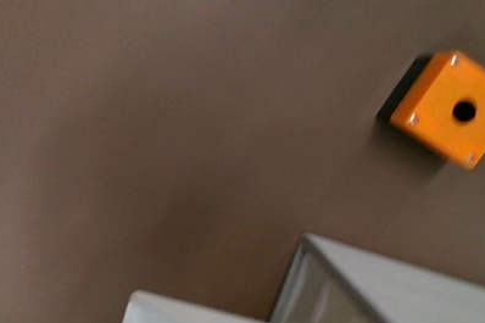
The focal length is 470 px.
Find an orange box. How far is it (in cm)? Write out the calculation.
Position in the image: (457, 107)
Edges: (427, 144), (480, 66)
Span in the image = sqrt((480 - 427)^2 + (144 - 66)^2) = 94 px
True span: about 7.9 cm
Distance from the camera = focal length * true span / span in the image = 470 * 7.9 / 94 = 39.5 cm
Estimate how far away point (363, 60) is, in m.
0.459
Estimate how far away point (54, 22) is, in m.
0.451
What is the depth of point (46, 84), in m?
0.463
